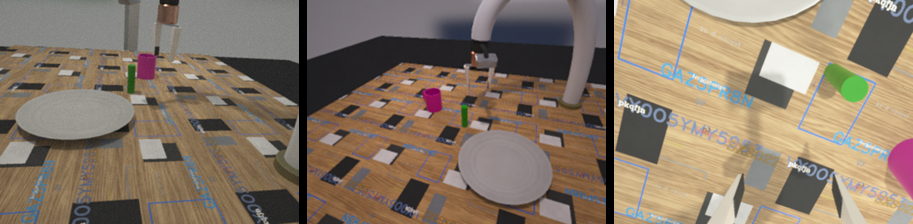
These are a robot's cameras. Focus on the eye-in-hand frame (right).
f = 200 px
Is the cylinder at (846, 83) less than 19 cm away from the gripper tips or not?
yes

